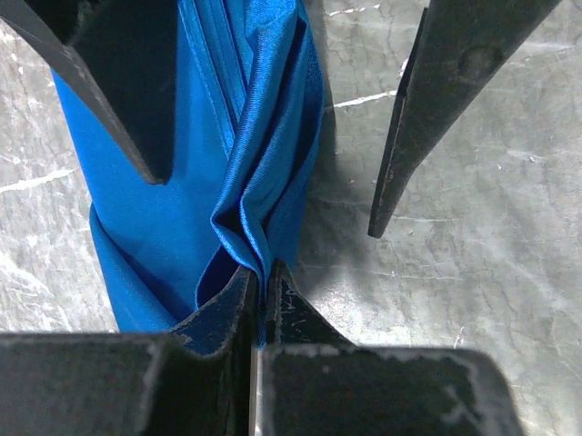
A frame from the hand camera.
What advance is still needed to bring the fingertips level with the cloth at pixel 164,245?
0.033 metres
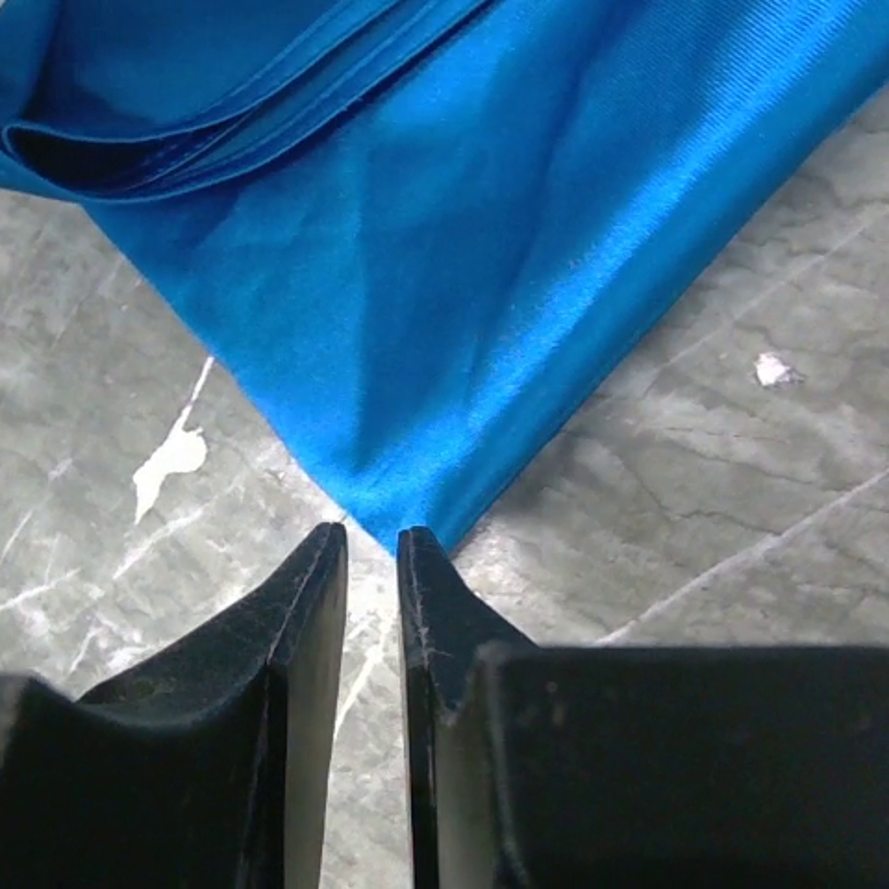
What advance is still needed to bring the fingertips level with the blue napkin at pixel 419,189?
0.073 metres
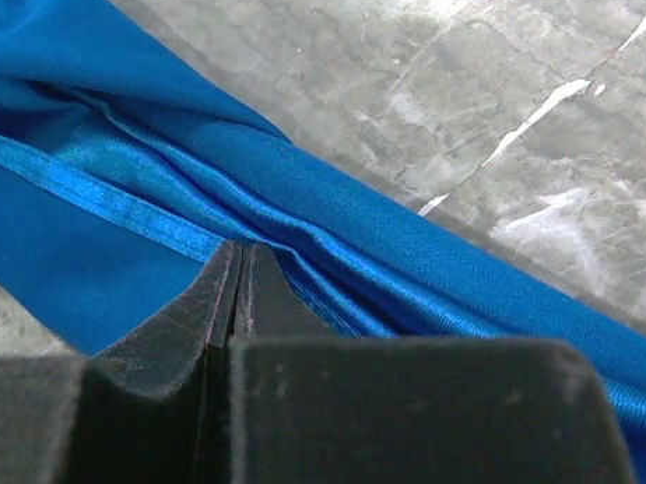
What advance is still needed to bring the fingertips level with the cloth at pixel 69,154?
0.037 metres
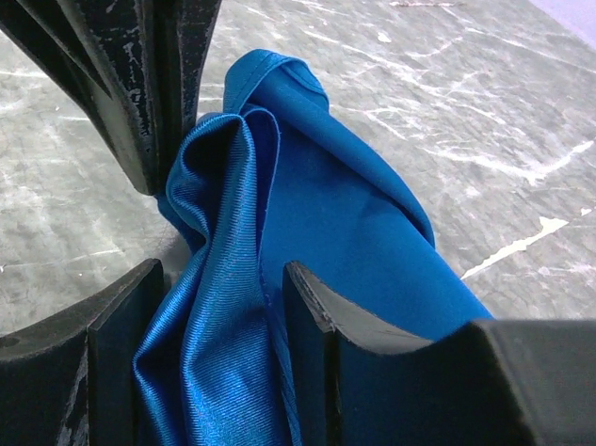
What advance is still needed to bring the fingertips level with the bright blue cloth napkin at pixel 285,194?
0.036 metres
